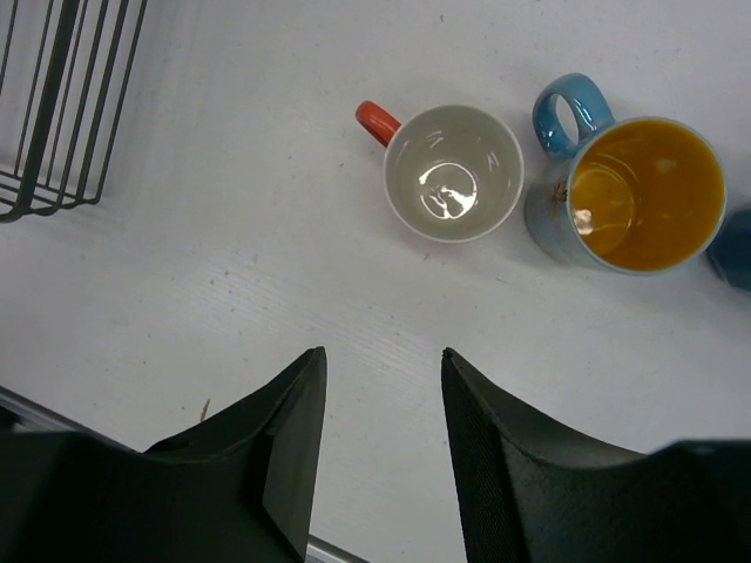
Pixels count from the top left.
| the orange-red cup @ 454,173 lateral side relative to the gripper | Right. |
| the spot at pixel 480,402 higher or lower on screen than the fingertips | Lower. |
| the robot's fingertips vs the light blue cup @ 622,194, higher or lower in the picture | Lower. |
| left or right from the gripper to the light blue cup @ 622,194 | Right. |
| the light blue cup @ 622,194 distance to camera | 0.344 m. |
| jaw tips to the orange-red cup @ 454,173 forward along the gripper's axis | 0.221 m. |
